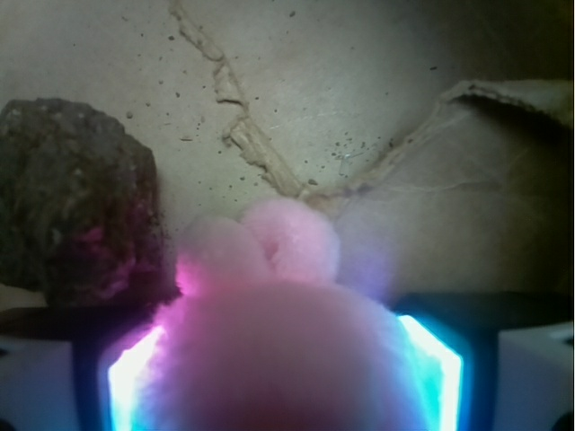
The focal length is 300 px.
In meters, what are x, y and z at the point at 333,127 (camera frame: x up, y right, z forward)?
(0.021, 0.014, 0.066)

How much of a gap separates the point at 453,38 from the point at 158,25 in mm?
70

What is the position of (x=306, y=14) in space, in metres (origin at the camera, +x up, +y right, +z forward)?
(0.047, 0.008, 0.065)

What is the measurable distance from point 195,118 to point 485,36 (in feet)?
0.25

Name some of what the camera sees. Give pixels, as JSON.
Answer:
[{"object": "pink bunny", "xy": [278, 331]}]

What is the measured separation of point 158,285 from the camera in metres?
0.06

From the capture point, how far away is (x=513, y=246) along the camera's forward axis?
0.07 m

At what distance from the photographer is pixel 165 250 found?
0.191ft

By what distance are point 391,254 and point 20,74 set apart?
0.289 ft

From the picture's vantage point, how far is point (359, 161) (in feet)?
0.22

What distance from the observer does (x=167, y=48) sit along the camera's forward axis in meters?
0.06

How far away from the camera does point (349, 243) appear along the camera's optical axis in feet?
0.22

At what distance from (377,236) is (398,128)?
1.02 inches

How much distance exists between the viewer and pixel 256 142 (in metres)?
0.06

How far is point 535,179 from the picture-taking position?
0.212 ft
